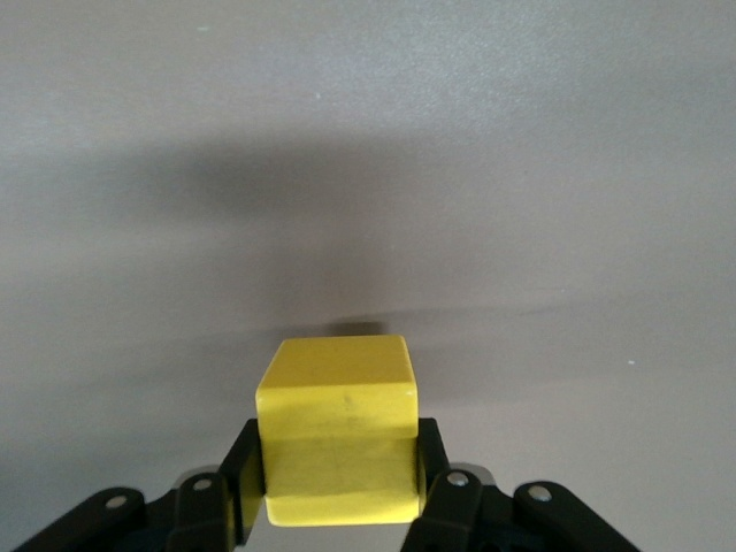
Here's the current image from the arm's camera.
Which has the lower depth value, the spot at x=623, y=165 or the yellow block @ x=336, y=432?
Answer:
the yellow block @ x=336, y=432
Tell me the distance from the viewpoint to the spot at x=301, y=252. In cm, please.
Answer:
18.9cm
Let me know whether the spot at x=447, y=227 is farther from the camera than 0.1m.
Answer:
yes
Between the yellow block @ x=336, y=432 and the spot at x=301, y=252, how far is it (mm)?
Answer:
80mm
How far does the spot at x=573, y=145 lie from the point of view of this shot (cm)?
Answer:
17.7cm
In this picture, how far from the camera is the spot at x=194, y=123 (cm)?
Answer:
17.1cm
